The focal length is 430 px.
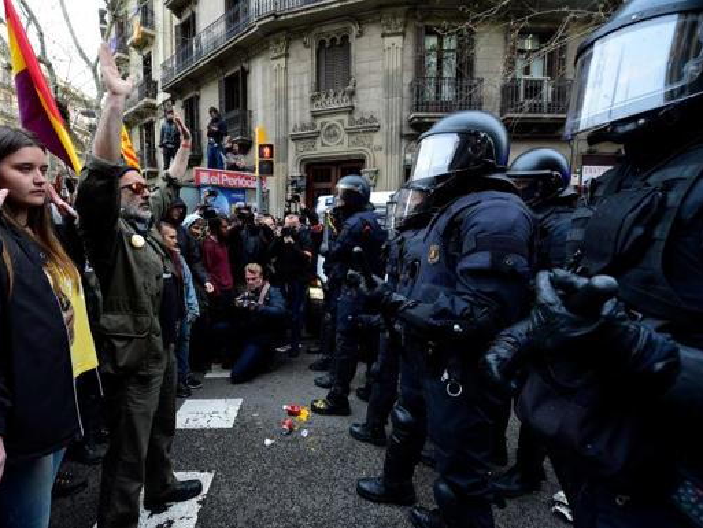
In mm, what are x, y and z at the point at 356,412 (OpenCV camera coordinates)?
(43, 1372, 4002)

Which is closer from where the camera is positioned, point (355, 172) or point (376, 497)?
point (376, 497)

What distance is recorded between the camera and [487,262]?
1806mm

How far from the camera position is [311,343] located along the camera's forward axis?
6.52 meters

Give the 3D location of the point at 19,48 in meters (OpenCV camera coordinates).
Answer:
(-2.46, -1.60, 3.04)

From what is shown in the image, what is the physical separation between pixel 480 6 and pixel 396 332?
572 inches

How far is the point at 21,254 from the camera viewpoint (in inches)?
53.8

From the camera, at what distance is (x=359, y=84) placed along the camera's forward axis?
14038mm

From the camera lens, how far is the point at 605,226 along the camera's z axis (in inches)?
52.7

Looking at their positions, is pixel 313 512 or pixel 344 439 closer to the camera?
pixel 313 512

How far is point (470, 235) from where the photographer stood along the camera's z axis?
74.9 inches

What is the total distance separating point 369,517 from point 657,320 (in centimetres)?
202

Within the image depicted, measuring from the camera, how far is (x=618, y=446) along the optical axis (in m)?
1.13

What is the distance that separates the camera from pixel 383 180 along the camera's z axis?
14.0m

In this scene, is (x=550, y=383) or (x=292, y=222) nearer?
(x=550, y=383)

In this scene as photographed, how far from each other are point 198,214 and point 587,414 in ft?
17.1

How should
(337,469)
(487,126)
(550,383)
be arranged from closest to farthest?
1. (550,383)
2. (487,126)
3. (337,469)

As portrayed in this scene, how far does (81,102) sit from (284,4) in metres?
7.71

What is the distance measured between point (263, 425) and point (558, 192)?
3097 millimetres

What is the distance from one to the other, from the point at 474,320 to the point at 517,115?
38.7 feet

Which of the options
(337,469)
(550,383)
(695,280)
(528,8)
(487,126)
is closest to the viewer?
(695,280)

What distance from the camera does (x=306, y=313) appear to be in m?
6.93

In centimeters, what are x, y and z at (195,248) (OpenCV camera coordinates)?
(-179, -17, 480)
